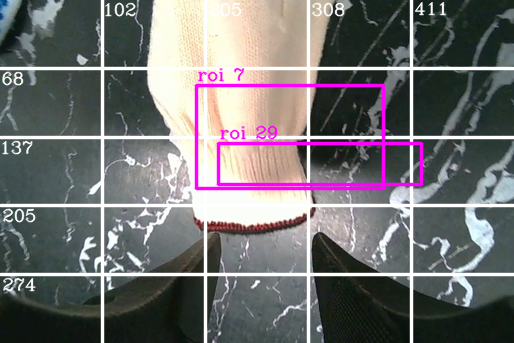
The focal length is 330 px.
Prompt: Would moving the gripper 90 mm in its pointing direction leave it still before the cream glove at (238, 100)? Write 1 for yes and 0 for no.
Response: 0

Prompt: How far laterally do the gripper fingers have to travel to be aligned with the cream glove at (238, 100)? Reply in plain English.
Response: The lateral offset of the cream glove at (238, 100) from the gripper fingertips is 13 mm left.

